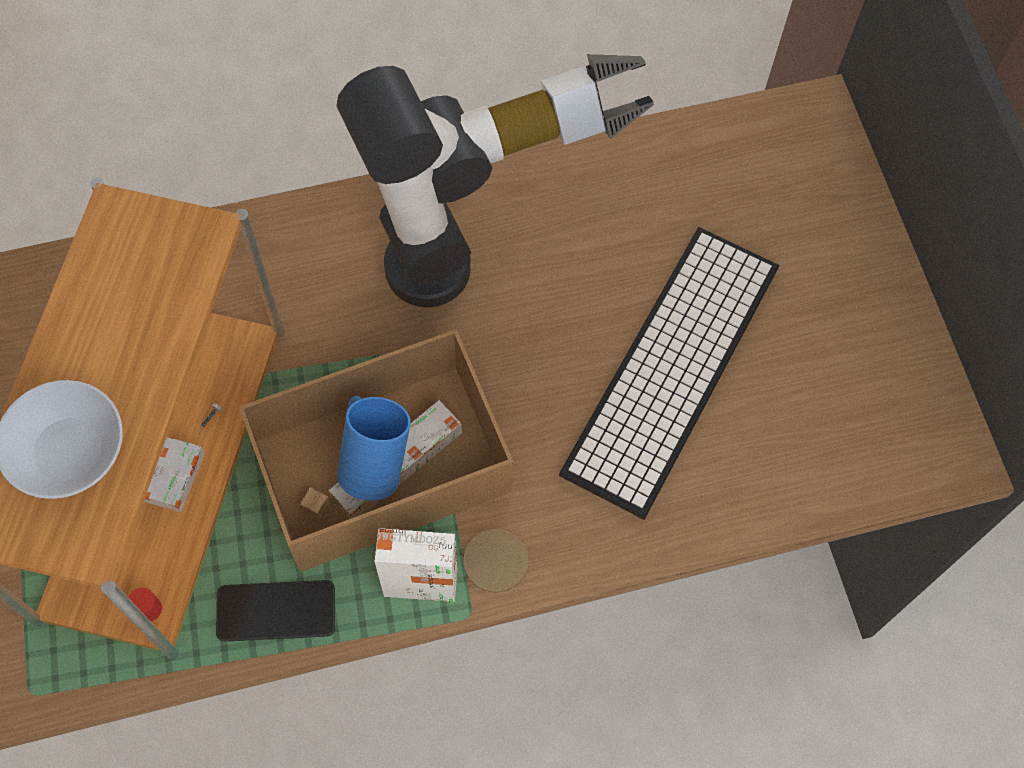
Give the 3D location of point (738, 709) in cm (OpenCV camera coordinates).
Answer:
(42.5, 61.0, 264.8)

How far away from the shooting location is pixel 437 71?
10.486 ft

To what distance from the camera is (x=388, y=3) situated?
128.64 inches

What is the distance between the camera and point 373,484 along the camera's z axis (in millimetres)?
1795

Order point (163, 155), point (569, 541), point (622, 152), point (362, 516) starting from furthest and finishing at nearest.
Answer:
point (163, 155), point (622, 152), point (569, 541), point (362, 516)

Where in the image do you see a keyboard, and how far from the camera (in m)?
(669, 373), 1.961 m

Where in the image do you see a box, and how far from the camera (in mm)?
(416,564), 1688 mm

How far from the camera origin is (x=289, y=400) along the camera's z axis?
6.058 feet

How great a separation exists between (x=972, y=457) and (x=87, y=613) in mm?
1198

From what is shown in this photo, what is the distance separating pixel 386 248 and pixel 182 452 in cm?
40.8

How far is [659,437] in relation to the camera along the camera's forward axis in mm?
1920

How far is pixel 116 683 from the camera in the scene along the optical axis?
1796mm

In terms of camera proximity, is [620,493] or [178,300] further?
[620,493]

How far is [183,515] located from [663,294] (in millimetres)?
730

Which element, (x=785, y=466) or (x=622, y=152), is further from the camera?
(x=622, y=152)

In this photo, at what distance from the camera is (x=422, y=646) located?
8.808 ft

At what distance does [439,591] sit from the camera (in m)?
1.797

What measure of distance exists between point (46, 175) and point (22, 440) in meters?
1.675

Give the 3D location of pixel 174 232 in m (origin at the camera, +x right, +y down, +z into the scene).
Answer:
(-0.400, -0.179, 1.673)
